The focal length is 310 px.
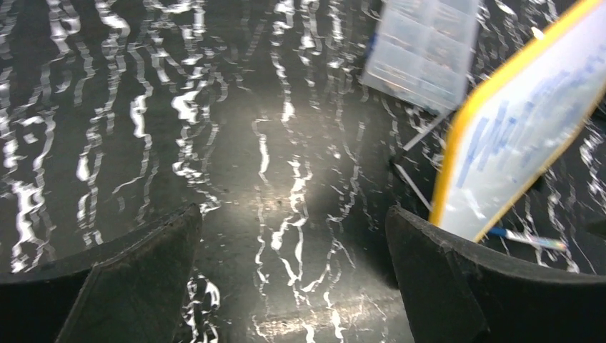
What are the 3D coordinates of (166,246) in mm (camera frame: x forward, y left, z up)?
(112, 47, -26)

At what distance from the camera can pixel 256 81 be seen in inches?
15.58

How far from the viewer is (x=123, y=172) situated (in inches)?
13.34

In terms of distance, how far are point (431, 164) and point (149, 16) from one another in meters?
0.416

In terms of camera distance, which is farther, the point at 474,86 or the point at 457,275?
the point at 474,86

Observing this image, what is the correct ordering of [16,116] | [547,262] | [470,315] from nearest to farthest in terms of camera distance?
1. [470,315]
2. [16,116]
3. [547,262]

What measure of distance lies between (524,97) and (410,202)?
0.743 feet

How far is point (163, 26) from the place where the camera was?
0.388 m

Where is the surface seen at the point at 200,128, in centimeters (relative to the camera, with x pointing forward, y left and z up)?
(36.7, 11.5, 5.5)

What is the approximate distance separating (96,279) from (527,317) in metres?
0.095

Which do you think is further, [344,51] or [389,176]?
[344,51]

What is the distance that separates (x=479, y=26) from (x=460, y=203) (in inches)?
16.32

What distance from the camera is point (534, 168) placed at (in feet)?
1.151

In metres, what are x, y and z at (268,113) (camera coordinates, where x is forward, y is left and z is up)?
(0.389, 0.037, 0.076)

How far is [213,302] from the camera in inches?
12.91

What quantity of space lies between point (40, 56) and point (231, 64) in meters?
0.214

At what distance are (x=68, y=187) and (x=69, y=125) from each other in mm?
70

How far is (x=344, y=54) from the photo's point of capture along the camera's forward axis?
0.432 m

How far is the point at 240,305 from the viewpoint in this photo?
333 mm

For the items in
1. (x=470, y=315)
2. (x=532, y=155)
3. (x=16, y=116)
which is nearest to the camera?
(x=470, y=315)

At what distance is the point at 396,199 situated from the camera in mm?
397

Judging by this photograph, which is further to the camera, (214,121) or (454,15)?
(454,15)

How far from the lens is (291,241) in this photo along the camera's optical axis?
0.359m
